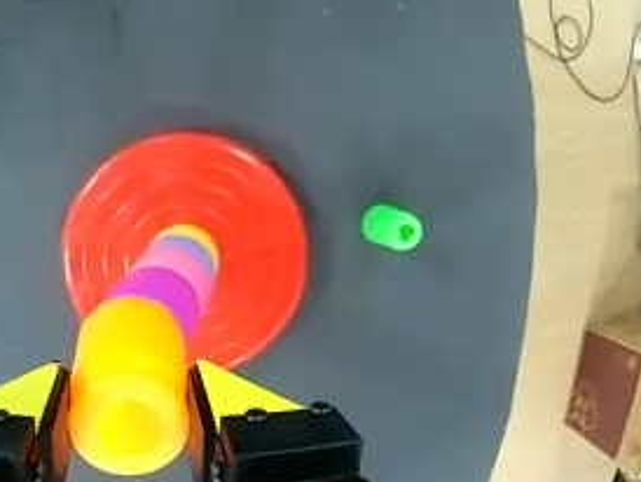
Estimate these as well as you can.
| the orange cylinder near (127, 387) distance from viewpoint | 9.6 centimetres |
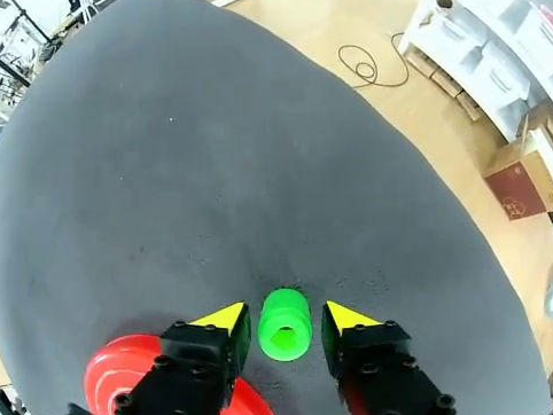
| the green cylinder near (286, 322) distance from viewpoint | 9.6 centimetres |
